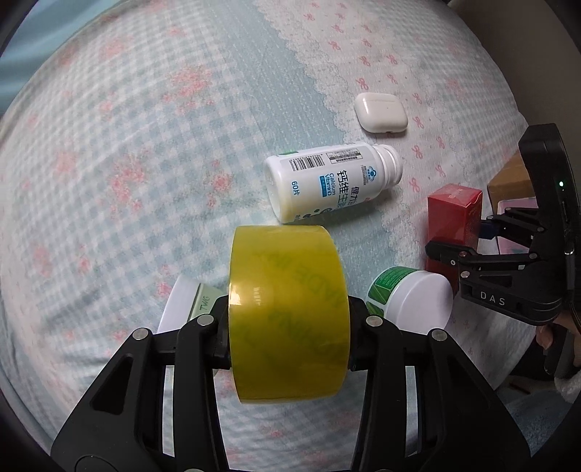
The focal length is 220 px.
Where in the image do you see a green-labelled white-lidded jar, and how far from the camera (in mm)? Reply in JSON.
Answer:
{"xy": [410, 297], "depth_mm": 145}

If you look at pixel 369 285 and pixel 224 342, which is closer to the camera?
pixel 224 342

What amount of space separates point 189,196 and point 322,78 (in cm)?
17.0

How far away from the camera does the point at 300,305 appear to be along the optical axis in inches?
2.97

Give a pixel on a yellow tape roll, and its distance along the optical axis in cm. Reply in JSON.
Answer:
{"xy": [286, 308], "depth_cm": 7.4}

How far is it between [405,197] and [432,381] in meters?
0.185

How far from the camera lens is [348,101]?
19.5 cm

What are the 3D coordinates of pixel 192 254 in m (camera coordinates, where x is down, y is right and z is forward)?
(0.026, -0.079, 0.167)

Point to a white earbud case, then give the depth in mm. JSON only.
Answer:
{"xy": [381, 113], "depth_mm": 185}

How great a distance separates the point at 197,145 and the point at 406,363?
20.0 centimetres

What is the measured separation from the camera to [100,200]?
15.1cm

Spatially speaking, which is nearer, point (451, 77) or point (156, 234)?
point (156, 234)

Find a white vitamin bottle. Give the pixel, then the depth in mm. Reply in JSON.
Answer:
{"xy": [330, 181], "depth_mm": 143}

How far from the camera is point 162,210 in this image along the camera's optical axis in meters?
0.163

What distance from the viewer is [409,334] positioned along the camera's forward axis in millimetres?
73

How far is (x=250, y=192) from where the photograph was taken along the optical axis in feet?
0.581

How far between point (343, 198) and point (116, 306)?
219 mm

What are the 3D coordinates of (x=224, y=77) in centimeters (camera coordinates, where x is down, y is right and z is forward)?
(-13.8, -6.3, 17.4)

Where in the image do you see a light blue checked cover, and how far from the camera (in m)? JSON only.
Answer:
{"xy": [127, 163], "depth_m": 0.157}

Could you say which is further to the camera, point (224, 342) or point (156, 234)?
point (156, 234)

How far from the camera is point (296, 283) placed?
8.0 cm

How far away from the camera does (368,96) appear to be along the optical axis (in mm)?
184
